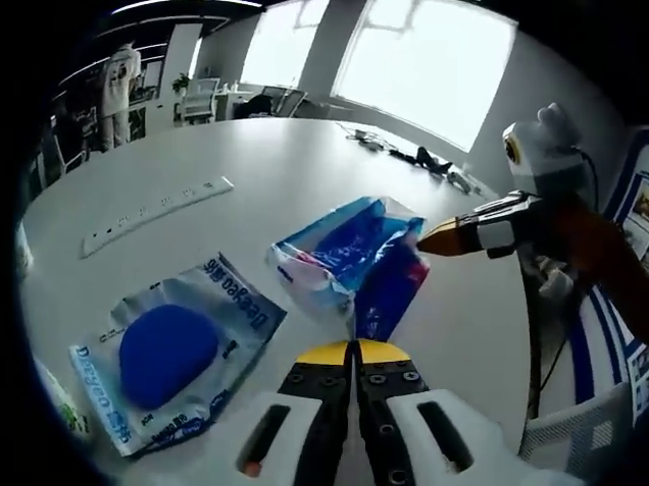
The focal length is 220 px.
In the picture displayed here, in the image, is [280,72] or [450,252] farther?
[280,72]

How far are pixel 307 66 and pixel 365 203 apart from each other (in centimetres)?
316.3

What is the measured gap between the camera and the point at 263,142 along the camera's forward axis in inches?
22.60

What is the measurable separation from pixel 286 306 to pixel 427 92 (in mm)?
2349

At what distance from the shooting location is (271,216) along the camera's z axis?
309 mm

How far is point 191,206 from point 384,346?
321mm

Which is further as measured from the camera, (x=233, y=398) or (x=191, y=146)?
(x=191, y=146)

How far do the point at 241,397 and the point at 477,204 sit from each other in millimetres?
928

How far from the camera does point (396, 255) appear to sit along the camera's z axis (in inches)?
6.21

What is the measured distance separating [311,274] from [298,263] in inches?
0.48

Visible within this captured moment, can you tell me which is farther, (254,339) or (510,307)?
(510,307)

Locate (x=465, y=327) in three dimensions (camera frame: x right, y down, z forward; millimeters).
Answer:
(184, 111, 223)

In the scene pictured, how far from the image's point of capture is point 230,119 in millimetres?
2316

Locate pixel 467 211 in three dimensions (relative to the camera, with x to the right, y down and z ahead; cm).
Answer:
(45.6, -10.6, 57.8)

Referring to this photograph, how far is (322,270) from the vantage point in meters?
0.141

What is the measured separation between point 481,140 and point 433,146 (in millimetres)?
495

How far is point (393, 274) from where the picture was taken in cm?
14.9

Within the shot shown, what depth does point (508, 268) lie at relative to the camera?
37.7cm

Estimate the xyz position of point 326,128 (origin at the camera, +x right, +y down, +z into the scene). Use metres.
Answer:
(-0.003, -0.553, 0.942)

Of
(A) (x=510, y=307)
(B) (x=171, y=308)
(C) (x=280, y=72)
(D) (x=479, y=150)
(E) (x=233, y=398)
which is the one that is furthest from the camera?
(C) (x=280, y=72)

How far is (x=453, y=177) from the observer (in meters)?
0.826

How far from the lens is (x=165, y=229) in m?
0.236

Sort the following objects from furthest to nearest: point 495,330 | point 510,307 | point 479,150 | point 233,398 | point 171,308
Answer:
point 479,150 → point 510,307 → point 495,330 → point 171,308 → point 233,398
